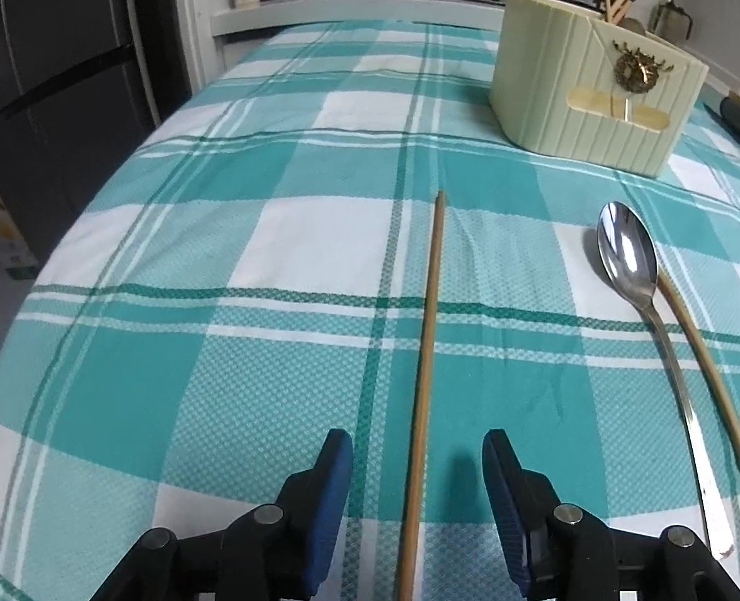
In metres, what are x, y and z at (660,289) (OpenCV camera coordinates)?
(0.165, -0.011, 0.179)

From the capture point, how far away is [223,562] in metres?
0.06

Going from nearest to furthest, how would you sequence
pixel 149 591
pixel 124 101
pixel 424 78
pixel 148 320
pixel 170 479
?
pixel 149 591 → pixel 170 479 → pixel 148 320 → pixel 424 78 → pixel 124 101

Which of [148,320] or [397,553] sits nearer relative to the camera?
[397,553]

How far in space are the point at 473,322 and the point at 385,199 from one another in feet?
0.32

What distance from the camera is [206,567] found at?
64mm

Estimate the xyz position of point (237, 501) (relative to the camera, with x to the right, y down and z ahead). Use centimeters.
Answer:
(-5.0, 7.1, 12.1)

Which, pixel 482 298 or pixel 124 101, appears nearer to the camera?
pixel 482 298

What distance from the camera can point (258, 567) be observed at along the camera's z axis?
6.0 cm

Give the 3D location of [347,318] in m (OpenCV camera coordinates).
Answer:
(-0.010, 0.008, 0.173)

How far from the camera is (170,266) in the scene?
19.9 cm

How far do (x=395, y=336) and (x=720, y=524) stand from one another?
17.7 centimetres

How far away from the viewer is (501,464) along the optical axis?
0.307 feet

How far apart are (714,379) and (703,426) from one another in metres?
0.03

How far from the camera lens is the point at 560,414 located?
139mm

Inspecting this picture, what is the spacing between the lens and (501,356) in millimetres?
158

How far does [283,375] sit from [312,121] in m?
0.23

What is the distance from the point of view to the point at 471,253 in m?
0.20

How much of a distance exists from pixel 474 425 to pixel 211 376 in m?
0.11

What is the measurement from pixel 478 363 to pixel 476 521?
65mm

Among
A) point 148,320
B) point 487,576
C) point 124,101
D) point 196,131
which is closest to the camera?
point 487,576

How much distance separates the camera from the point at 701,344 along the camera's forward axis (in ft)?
0.49

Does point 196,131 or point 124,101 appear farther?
point 124,101
